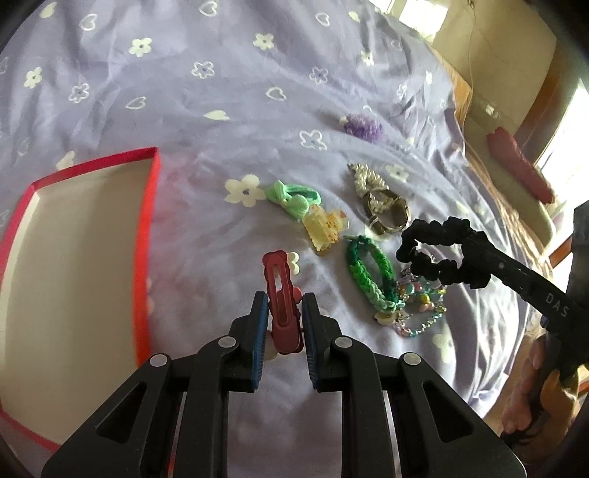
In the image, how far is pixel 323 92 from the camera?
406 millimetres

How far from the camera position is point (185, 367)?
6.9 centimetres

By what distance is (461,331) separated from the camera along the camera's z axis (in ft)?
0.56

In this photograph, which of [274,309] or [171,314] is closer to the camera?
[274,309]

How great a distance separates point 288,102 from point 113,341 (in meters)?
0.42

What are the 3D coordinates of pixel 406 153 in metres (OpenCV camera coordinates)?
(0.247, -0.179, 0.388)

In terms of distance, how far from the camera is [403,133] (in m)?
0.49

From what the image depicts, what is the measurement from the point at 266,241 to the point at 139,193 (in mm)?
140

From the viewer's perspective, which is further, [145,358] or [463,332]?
[463,332]

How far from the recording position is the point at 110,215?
17.6 cm

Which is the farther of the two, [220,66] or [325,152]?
[220,66]

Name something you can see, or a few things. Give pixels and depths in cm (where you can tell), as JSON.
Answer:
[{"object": "bed", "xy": [220, 92], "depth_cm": 31.8}, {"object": "green bracelet", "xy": [364, 272]}, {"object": "red box", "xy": [147, 220], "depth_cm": 16.7}, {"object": "red hair clip", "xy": [279, 294], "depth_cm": 12.4}]

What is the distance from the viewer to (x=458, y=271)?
0.14m

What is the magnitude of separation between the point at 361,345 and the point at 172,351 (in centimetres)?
12.4

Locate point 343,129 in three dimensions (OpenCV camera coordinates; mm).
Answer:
(105, -200, 361)

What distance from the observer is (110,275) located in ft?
0.48

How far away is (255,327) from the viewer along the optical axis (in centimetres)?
8.9

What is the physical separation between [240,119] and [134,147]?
152 millimetres
